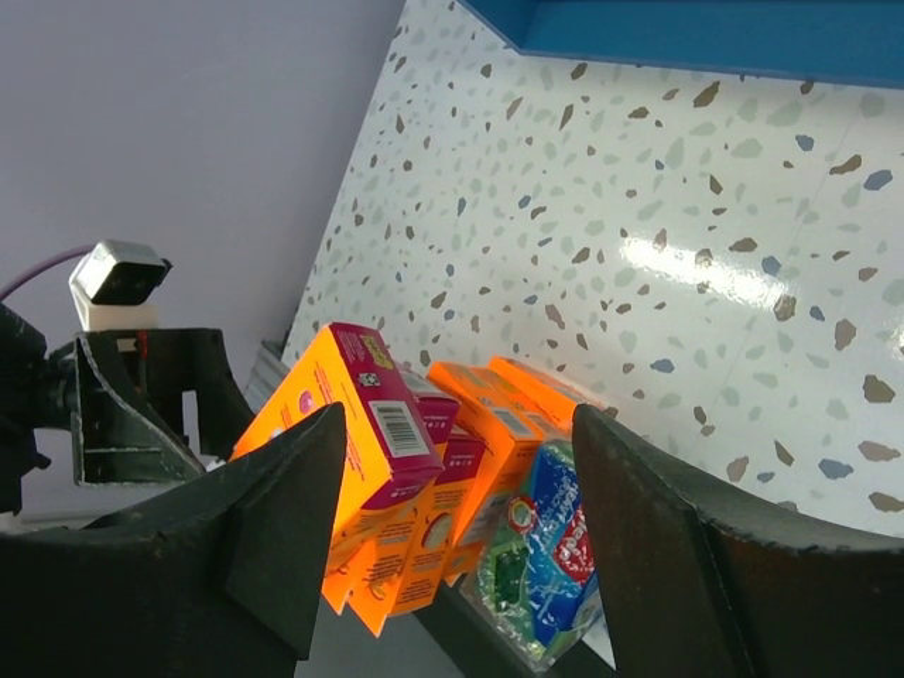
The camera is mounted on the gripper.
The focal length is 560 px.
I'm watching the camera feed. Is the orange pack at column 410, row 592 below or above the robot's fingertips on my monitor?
Below.
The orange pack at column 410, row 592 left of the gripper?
Yes.
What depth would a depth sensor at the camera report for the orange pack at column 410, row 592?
Approx. 0.39 meters.
